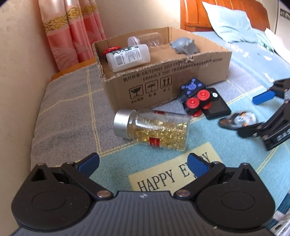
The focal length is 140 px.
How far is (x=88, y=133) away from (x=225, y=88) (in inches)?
11.22

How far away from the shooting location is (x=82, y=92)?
0.900 feet

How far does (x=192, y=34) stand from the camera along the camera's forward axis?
0.936 ft

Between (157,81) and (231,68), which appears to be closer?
(157,81)

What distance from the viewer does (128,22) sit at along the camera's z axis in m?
0.856

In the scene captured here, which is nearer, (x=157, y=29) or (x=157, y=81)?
(x=157, y=81)

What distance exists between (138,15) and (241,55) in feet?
2.690

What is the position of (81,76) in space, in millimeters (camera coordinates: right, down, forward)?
(-165, -122, 321)

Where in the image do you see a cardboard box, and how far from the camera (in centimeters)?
(181,79), 20.5 centimeters

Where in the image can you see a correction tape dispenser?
(237,119)

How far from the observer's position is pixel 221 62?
210 mm

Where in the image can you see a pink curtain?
(72, 30)

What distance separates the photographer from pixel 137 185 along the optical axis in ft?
0.494

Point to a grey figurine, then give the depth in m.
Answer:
(184, 45), 0.263 m

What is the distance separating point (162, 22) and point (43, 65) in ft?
3.391

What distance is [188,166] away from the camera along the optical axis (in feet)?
0.419

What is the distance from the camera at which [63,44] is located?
0.382 meters

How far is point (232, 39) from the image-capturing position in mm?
751

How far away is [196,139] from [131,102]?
0.357 feet

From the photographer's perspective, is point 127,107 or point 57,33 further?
point 57,33

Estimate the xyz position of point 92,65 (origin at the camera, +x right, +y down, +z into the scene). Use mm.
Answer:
(-149, -167, 355)

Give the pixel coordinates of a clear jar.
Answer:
(145, 39)

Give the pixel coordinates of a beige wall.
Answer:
(18, 72)
